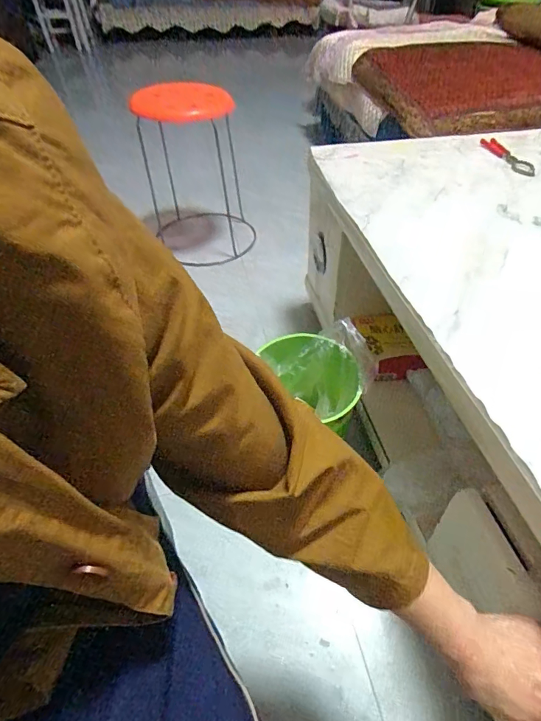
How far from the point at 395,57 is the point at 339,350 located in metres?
1.409

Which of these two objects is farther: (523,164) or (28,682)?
(523,164)

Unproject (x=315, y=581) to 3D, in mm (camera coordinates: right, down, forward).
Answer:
(85, 393, 703)

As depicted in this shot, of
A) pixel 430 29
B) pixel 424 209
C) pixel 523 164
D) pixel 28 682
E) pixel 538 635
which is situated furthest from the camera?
pixel 430 29

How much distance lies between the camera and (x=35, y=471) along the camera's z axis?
0.162 meters

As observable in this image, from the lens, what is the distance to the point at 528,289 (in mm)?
570

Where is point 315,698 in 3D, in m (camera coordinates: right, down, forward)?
(0.071, 0.514, 0.591)

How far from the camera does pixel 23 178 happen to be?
0.140 metres

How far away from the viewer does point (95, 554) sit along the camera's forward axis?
0.183 metres

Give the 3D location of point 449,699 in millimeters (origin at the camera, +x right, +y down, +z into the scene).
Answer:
(274, 515, 571)

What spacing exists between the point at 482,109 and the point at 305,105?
1320 mm

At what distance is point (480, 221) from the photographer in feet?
2.295

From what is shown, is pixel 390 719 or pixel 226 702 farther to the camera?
pixel 390 719

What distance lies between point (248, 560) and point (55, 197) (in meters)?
0.719

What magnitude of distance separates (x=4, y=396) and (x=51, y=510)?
5.1cm

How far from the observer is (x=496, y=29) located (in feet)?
5.075

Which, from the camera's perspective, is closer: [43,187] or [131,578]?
[43,187]

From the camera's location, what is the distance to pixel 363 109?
54.84 inches

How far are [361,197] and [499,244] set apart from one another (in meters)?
0.252

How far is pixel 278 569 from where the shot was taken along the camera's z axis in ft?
2.367

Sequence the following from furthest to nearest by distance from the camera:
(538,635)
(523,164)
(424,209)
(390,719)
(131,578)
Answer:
(523,164)
(424,209)
(390,719)
(538,635)
(131,578)

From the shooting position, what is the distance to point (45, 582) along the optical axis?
18.1cm

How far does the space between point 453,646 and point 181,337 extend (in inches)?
14.18
